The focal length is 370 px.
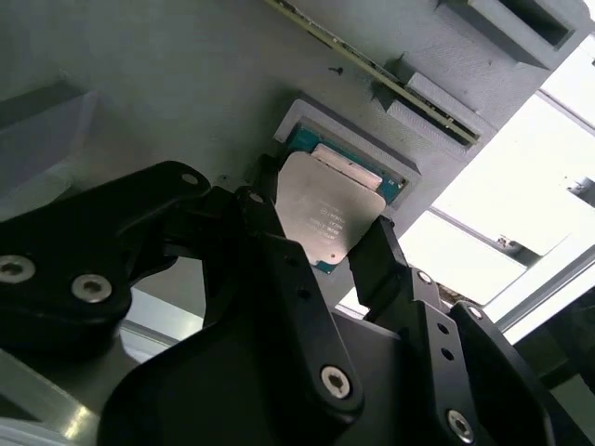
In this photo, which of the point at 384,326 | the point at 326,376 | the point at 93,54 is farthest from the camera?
the point at 93,54

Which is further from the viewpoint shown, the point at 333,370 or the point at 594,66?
the point at 594,66

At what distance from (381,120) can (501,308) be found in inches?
5.18

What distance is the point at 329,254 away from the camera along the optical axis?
159 mm

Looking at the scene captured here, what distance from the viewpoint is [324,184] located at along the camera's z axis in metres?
0.14

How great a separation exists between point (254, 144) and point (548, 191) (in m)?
0.13

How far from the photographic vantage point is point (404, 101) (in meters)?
0.12

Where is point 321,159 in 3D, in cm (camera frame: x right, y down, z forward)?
(0.9, -2.3, 13.7)

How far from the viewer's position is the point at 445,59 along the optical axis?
0.428ft

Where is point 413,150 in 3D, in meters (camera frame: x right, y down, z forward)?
(0.047, -0.028, 0.148)

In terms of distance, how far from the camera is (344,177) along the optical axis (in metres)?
0.14

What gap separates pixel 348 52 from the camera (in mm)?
111

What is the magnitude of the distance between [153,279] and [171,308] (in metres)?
0.03

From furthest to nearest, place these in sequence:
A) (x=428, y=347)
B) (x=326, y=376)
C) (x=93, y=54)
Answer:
(x=93, y=54), (x=428, y=347), (x=326, y=376)

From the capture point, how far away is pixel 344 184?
0.460 feet

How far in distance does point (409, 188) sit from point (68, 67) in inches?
5.50

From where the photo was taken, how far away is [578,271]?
0.18 metres

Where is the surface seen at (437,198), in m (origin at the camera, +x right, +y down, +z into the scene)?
(0.064, -0.010, 0.166)

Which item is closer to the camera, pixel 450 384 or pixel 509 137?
pixel 450 384

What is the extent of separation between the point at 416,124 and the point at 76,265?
0.341 feet

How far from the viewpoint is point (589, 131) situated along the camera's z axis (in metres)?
0.15

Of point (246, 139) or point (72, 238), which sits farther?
point (246, 139)

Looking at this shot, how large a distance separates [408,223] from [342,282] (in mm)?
45
